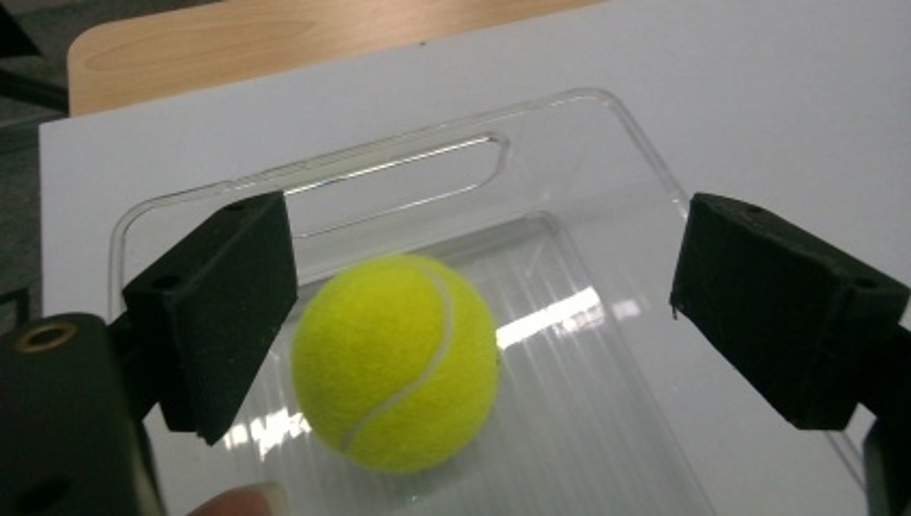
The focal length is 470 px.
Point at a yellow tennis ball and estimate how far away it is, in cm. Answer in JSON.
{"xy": [396, 362], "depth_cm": 12.2}
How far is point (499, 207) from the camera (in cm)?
21.9
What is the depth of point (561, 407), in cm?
17.9
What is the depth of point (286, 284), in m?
0.095
